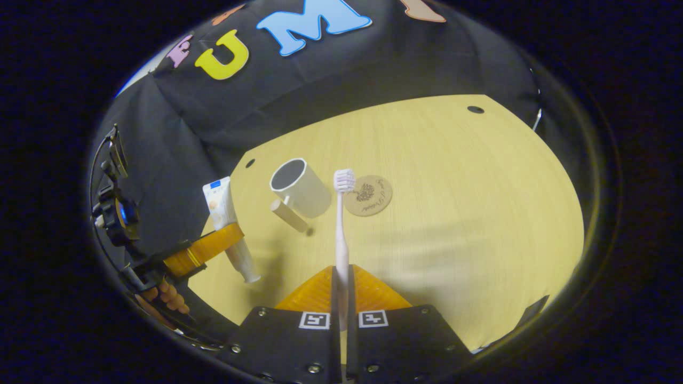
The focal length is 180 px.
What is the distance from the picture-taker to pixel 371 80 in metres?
0.44

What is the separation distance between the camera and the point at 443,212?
0.23 m

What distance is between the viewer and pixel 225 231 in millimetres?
173

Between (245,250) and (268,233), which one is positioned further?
(268,233)

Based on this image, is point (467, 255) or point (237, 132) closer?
point (467, 255)

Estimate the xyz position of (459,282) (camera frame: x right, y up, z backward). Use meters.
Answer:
(0.152, -0.126, -0.156)

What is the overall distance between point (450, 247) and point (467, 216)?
6.2cm

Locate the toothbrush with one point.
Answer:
[341,224]

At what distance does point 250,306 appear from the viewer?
0.24m

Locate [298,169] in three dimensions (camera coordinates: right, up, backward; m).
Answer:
(-0.086, 0.060, -0.322)

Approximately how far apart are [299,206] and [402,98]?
0.54 meters

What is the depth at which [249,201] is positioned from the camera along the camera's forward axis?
46.8 cm

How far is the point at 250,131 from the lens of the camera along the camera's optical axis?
71.2cm

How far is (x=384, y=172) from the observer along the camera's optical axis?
0.33 meters

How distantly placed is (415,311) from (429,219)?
0.20 m

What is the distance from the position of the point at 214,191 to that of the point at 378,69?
0.58 meters

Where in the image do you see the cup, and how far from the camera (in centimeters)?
(299, 186), 26.3 centimeters

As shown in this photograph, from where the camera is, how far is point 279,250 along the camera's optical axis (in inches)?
12.08

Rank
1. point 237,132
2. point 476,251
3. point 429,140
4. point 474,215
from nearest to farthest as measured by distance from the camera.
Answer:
1. point 476,251
2. point 474,215
3. point 429,140
4. point 237,132

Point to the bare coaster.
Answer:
[368, 195]
